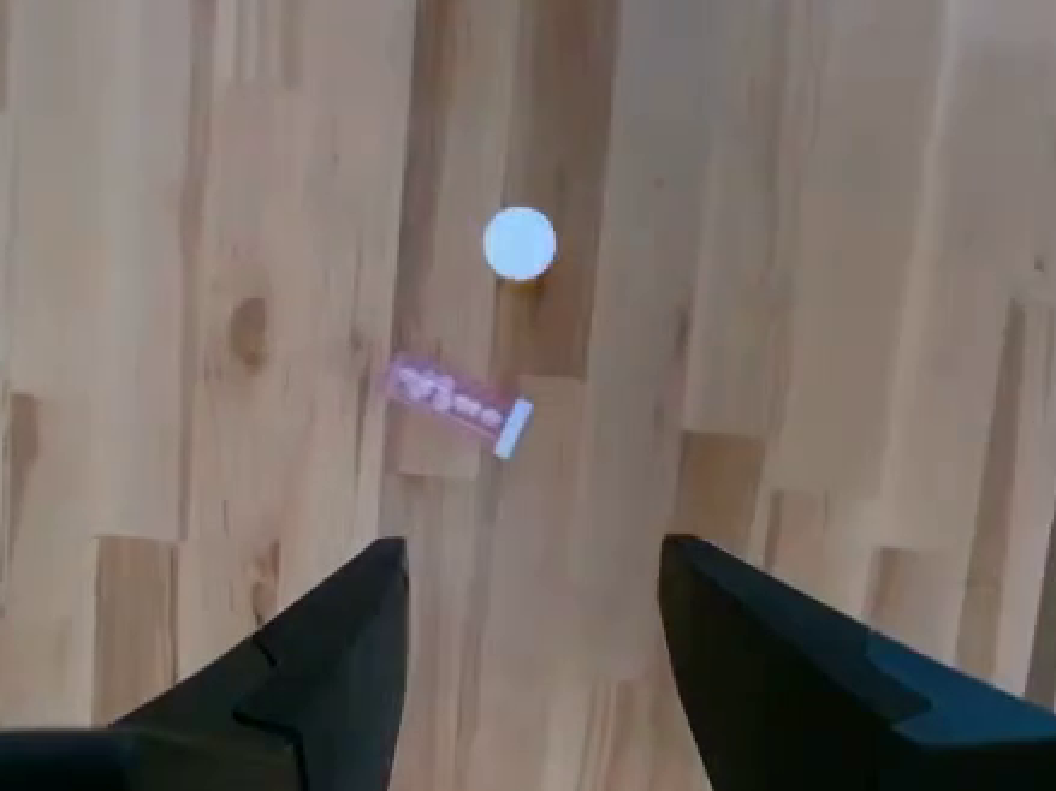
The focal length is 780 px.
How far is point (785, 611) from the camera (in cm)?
8.0
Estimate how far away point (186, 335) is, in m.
0.35
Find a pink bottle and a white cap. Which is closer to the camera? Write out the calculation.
Pink bottle: at (426, 388), depth ≈ 34.8 cm
White cap: at (518, 236), depth ≈ 28.1 cm
Depths: 28.1 < 34.8
Closer: white cap
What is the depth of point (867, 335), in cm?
33.5
